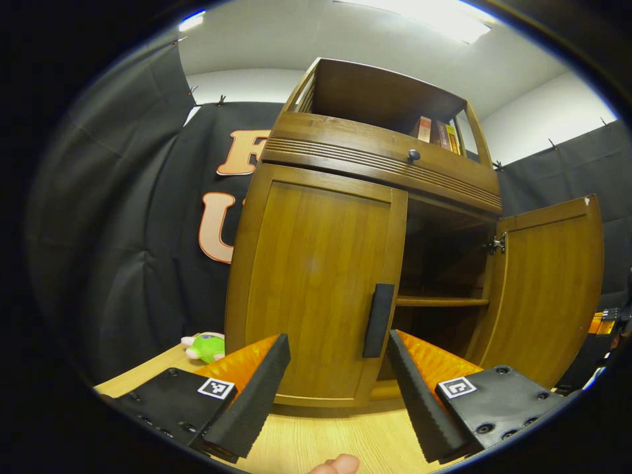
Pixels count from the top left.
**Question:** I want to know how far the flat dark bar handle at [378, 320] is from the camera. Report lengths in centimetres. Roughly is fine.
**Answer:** 23 centimetres.

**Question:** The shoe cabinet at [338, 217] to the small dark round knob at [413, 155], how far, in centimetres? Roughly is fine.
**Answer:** 16 centimetres.

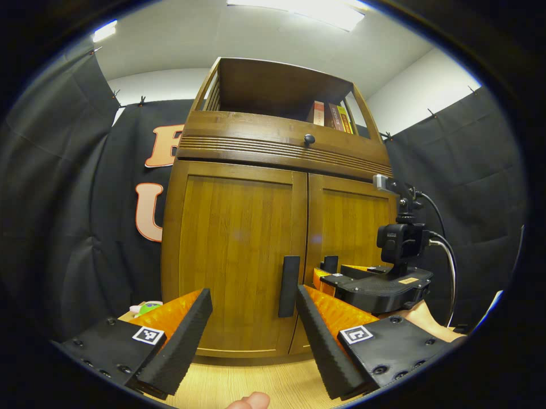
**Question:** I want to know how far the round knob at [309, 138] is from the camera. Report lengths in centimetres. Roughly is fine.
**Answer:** 29 centimetres.

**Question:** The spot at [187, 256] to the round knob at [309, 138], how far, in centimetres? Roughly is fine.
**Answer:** 28 centimetres.

